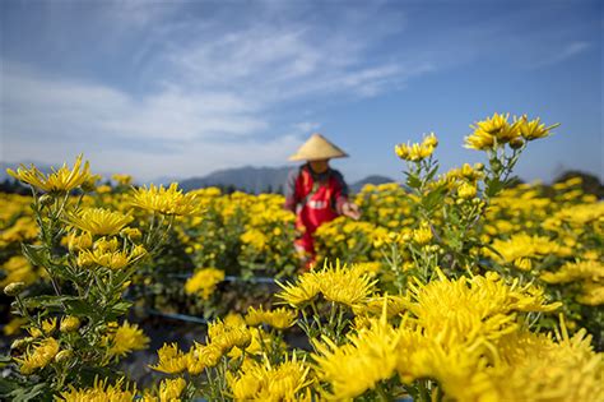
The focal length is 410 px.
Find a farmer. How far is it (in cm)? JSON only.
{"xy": [316, 192], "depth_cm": 304.5}
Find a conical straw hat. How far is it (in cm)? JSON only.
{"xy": [317, 149], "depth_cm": 300.5}
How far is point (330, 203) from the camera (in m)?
3.034
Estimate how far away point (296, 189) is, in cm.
305.5
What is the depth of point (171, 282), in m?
2.716
